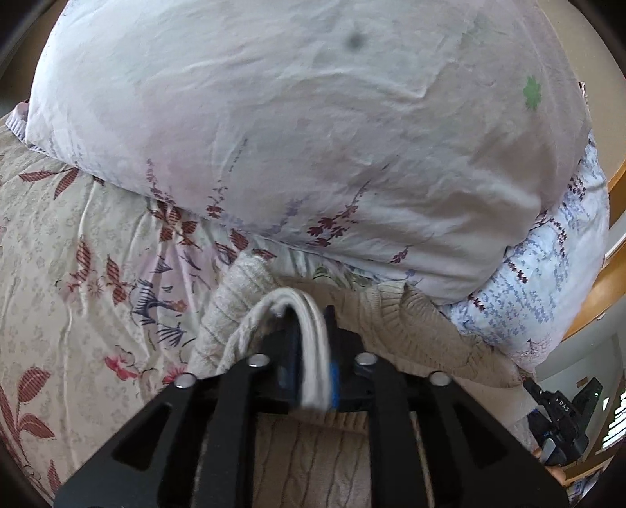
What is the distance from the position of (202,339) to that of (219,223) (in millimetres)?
78

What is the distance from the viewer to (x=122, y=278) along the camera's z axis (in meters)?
0.106

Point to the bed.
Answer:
(78, 293)

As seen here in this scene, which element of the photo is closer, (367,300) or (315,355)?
(315,355)

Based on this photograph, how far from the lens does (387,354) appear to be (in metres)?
0.166

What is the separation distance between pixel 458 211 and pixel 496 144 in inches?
1.93

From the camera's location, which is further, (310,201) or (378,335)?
(378,335)

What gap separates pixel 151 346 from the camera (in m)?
0.099

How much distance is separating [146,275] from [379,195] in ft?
0.445

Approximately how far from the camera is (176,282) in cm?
12.4

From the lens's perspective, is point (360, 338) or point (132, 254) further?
point (132, 254)

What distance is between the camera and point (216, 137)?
8.7cm

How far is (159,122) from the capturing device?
7.9cm

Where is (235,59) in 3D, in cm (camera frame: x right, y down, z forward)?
(-2.8, -7.3, 6.4)

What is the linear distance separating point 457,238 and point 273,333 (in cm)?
13.7

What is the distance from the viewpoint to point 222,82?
0.229 ft

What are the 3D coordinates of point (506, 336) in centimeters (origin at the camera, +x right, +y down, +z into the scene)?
(27.2, 11.3, 23.8)

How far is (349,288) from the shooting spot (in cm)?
19.1
